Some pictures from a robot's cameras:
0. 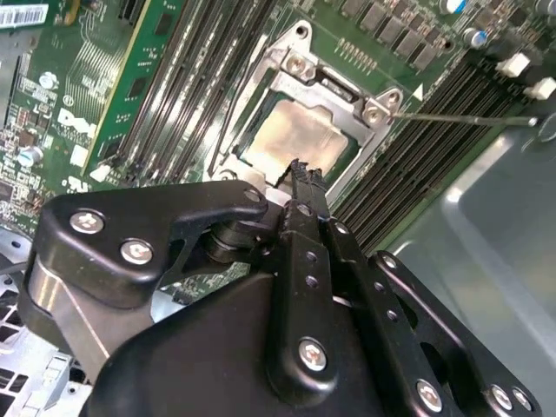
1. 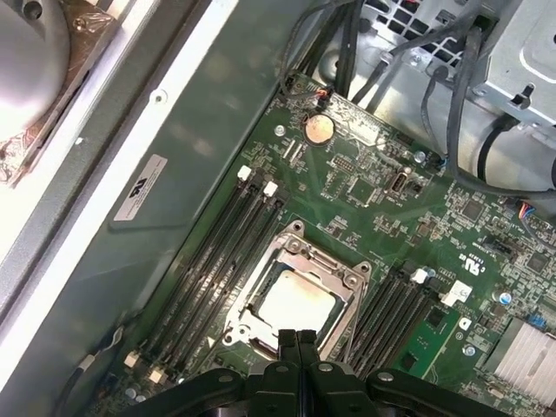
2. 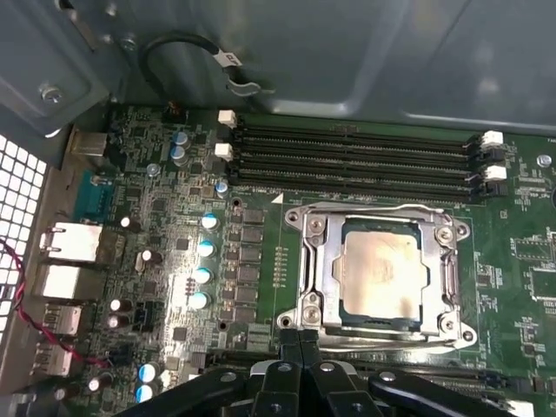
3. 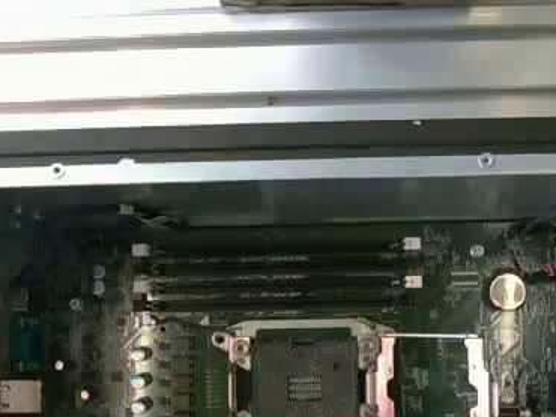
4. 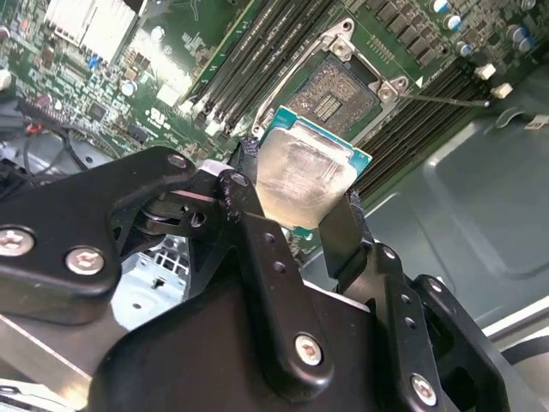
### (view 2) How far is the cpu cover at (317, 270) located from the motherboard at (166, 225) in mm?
85

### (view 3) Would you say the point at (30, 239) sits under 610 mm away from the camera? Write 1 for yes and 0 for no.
1

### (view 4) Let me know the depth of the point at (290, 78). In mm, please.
237

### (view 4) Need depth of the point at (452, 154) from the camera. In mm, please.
260

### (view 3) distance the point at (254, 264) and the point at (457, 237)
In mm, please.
115

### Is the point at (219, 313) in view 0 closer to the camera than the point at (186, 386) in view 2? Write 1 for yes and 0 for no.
1

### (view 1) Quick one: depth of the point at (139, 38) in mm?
96

